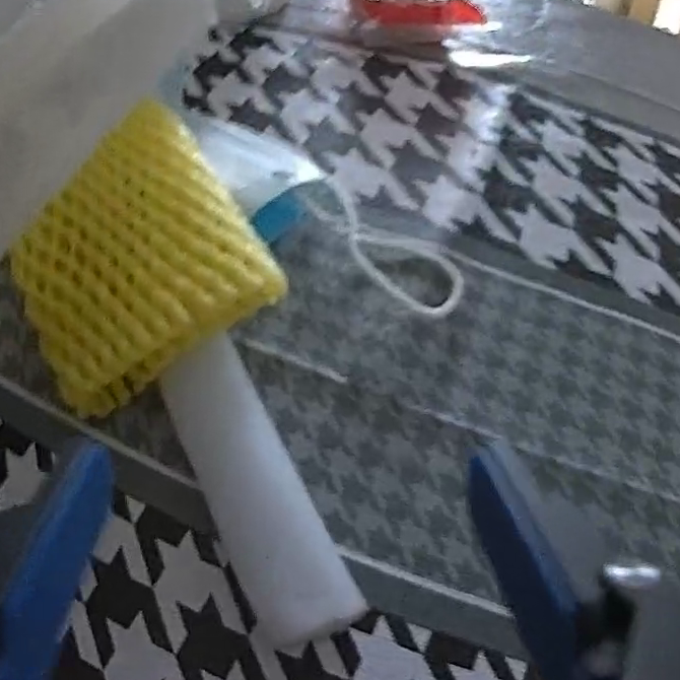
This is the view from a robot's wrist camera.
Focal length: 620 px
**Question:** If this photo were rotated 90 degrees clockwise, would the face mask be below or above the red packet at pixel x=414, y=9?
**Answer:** above

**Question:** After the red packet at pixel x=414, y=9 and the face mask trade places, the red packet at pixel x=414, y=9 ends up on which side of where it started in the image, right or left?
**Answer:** left

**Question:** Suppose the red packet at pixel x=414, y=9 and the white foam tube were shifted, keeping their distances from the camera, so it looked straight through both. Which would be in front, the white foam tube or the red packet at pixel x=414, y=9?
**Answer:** the white foam tube

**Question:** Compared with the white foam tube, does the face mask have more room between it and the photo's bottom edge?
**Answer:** yes

